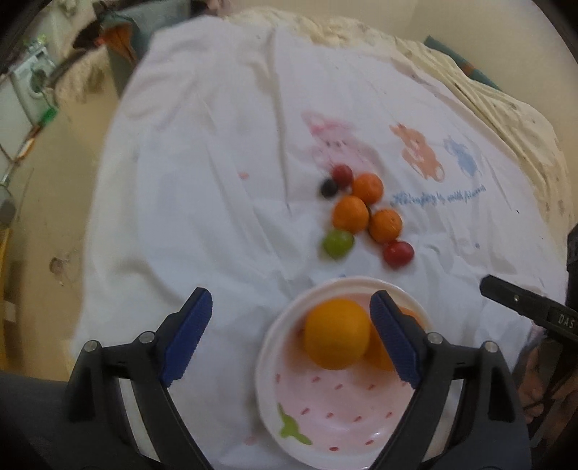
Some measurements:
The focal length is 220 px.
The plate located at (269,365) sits 16 centimetres from the camera.
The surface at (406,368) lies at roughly 6 centimetres from the camera.
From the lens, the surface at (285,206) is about 25 centimetres away.
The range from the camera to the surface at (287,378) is 16 centimetres.
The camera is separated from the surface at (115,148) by 23 centimetres.
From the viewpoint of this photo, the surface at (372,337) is 17 centimetres away.
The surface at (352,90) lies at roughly 40 centimetres from the camera.
